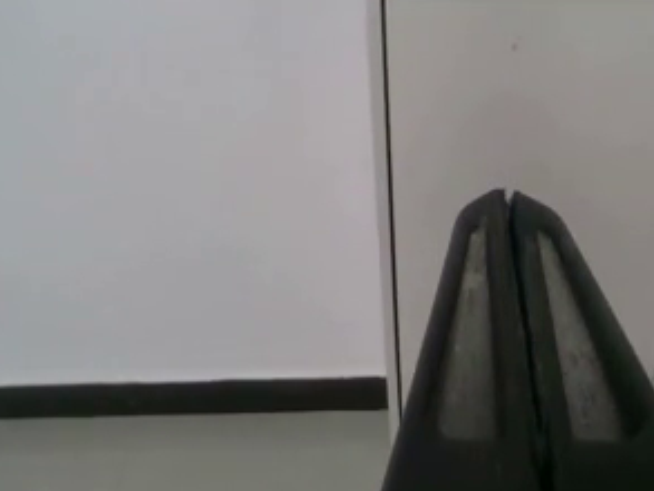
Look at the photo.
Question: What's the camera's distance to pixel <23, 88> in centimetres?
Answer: 76.5 cm.

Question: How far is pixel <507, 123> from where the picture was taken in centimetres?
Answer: 44.2 cm.

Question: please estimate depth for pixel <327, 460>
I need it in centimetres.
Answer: 99.3 cm.

